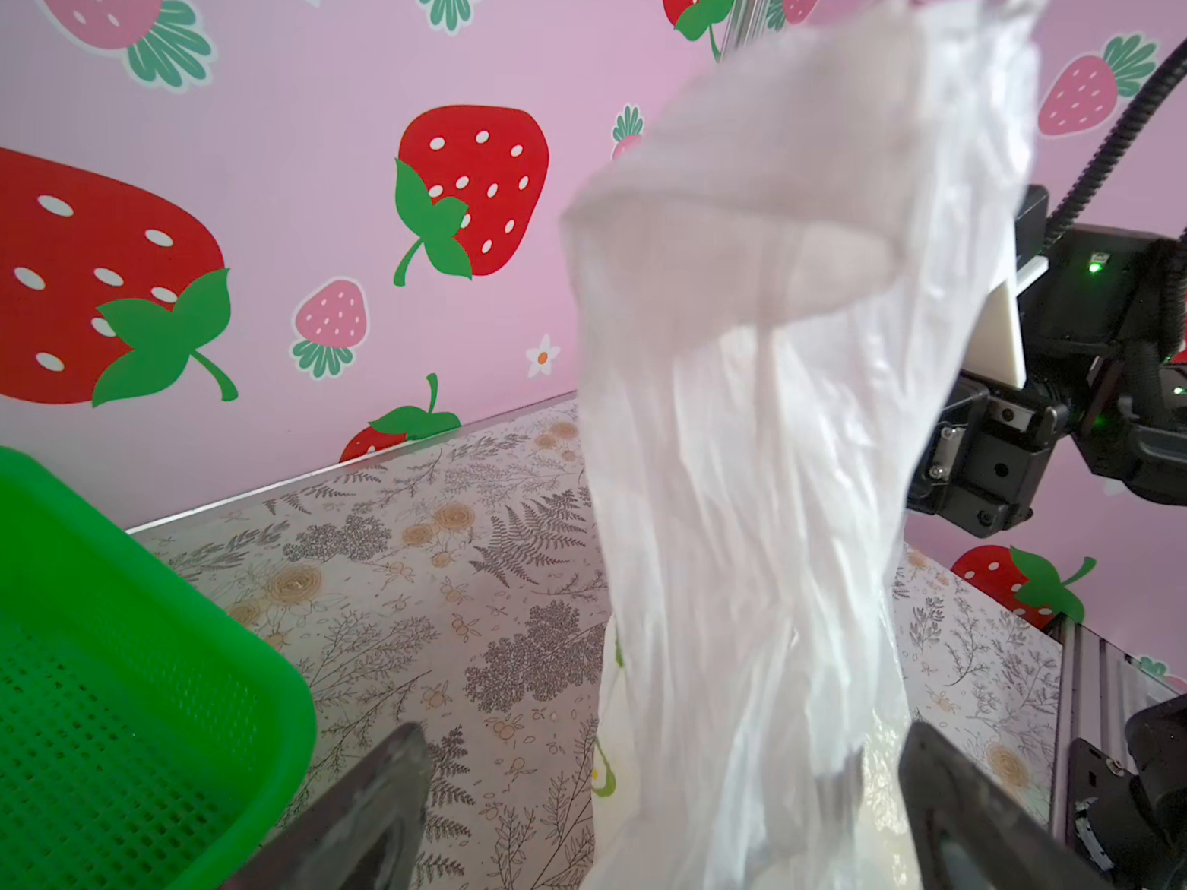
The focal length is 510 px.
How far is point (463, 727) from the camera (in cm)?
38.7
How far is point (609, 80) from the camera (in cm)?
61.2
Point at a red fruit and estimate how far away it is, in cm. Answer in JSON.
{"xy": [83, 258], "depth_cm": 35.8}
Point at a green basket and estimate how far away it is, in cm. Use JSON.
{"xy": [139, 717], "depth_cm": 33.4}
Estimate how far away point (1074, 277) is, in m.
0.271
